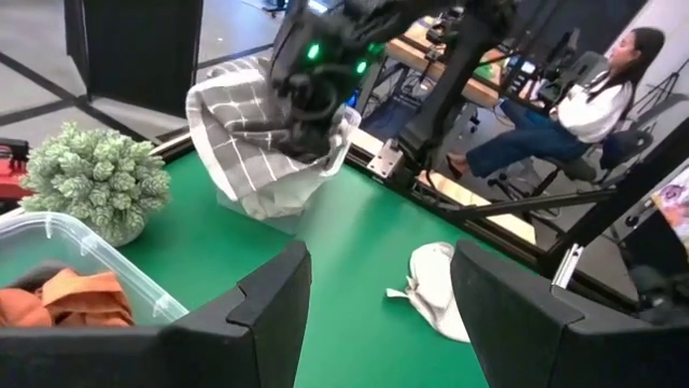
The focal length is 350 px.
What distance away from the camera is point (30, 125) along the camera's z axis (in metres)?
1.607

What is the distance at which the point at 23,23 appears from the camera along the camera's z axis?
7.211 ft

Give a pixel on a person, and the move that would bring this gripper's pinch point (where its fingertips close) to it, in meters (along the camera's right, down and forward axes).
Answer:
(587,102), offset (1.263, -0.521, 1.728)

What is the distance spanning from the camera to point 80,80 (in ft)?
6.504

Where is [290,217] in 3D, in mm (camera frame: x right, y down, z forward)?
(-94, 32, 569)

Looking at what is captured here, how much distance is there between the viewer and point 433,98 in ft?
2.229

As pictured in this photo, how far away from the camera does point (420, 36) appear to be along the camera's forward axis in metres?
2.135

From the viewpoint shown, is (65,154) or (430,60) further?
(430,60)

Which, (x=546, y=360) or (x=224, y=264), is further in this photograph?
(x=224, y=264)

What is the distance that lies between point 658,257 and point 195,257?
3191 mm

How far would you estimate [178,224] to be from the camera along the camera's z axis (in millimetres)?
511

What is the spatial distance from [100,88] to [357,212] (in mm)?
1885

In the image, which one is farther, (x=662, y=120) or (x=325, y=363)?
(x=662, y=120)

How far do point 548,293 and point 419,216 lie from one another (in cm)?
69.2

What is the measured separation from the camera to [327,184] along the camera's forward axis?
0.719 metres

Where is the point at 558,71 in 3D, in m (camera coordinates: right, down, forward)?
(1.197, -0.715, 1.969)

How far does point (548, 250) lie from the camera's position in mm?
757

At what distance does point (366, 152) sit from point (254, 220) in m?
0.376
